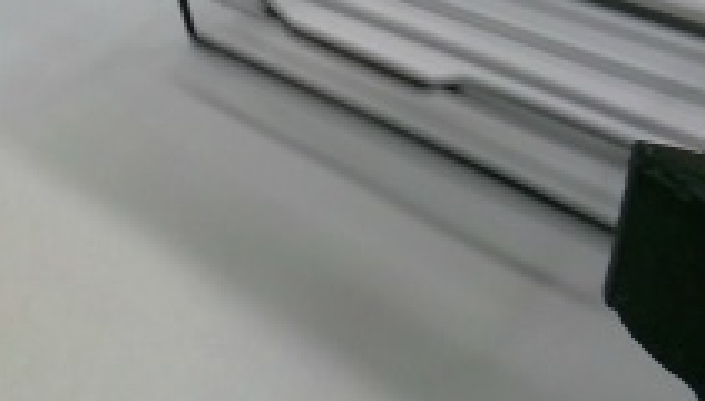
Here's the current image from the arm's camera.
(1) Compute the depth of the spot at (x=101, y=165) in camera coordinates. (Unit: metres) No need to be exact.
Solution: 0.27 m
(2) the camera and the spot at (x=282, y=15) more than 0.7 m apart? Return a boolean.
Solution: false
(3) Could you check which is nearer to the camera, the spot at (x=21, y=78) or the spot at (x=8, y=242)?
Solution: the spot at (x=8, y=242)
